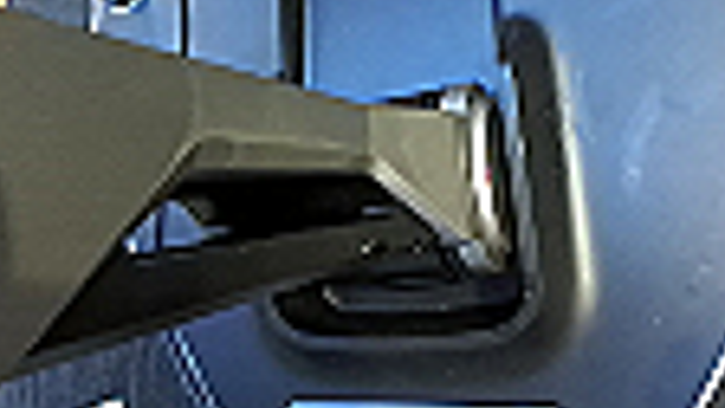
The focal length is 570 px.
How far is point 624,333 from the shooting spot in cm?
36.7

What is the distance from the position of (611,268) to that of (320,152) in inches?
9.57

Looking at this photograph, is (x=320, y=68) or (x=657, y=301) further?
(x=320, y=68)

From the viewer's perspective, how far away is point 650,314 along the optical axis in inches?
14.20

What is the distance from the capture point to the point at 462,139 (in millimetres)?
340

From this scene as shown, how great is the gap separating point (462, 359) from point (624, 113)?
207mm

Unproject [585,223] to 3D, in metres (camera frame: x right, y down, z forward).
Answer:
(0.154, 0.013, 0.381)

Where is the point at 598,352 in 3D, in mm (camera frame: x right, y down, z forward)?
(160, 100, 373)

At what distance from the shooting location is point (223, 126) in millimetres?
176

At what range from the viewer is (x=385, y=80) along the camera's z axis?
18.98 inches

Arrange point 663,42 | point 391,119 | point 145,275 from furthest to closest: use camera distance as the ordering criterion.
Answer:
1. point 663,42
2. point 391,119
3. point 145,275

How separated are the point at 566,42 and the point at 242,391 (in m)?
0.388

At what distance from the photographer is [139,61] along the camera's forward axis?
14.6cm

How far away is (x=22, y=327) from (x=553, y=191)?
0.345 meters

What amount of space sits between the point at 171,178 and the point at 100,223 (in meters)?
0.026

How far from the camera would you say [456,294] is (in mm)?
438

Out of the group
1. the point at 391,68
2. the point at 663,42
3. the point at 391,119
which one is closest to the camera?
the point at 391,119

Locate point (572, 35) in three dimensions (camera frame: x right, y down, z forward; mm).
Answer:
(150, -120, 392)

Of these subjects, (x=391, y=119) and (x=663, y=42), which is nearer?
(x=391, y=119)

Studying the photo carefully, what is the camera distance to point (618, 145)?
375mm

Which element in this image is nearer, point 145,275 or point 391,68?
point 145,275

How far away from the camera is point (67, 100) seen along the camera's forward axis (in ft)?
0.409

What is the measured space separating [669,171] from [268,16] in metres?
0.354
